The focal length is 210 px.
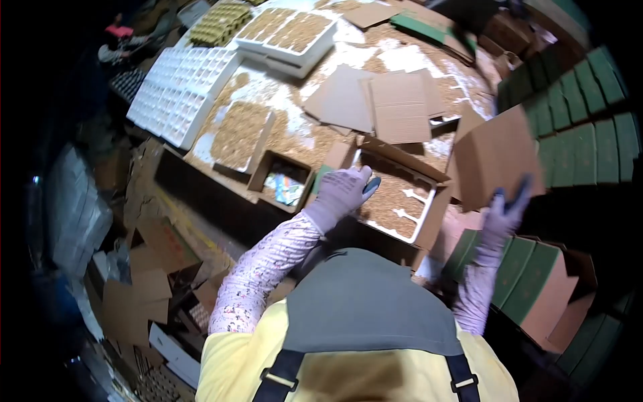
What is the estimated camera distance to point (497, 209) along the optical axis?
0.287m

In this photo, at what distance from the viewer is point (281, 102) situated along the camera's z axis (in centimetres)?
68.7

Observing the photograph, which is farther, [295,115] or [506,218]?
[295,115]

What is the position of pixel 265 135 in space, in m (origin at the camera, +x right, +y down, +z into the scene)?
(-0.247, -0.239, 0.655)

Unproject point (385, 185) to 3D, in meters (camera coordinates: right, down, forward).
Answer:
(0.131, -0.049, 0.536)

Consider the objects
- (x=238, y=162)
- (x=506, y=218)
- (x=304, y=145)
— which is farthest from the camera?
(x=304, y=145)

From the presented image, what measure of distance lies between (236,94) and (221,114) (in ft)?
0.339

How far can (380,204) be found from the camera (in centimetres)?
53.4

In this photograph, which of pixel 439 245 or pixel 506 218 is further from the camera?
pixel 439 245

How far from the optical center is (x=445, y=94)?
602mm

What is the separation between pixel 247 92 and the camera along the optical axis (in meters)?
0.688

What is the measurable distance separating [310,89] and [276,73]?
0.175 m

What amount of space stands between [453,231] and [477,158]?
401 millimetres

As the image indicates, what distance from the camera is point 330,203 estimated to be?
1.227 ft

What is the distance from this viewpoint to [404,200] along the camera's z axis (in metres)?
0.526

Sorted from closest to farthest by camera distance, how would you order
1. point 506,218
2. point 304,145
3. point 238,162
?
point 506,218 → point 238,162 → point 304,145

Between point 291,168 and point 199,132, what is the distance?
0.454m

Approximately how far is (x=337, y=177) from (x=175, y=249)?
1422 millimetres

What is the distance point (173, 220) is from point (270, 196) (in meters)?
1.393

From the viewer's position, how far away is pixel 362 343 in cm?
19.0

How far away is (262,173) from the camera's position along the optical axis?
0.610 meters

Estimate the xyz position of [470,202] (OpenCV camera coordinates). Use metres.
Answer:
(0.308, -0.004, 0.403)
